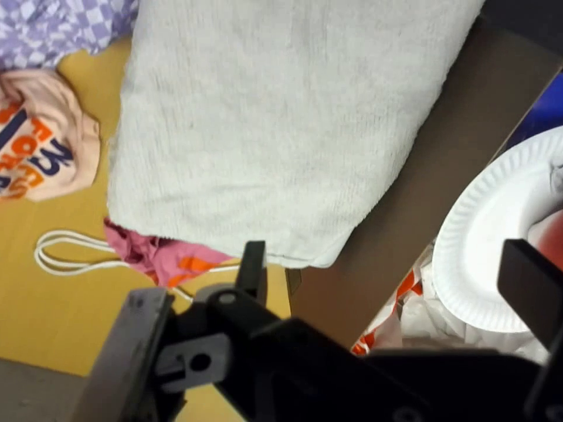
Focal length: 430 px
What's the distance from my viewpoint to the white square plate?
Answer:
The camera can't see the white square plate from here.
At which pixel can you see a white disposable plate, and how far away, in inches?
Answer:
(492,234), 17.0 inches
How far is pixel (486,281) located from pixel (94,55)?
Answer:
~20.0 inches
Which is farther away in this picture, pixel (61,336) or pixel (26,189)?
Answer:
pixel (61,336)
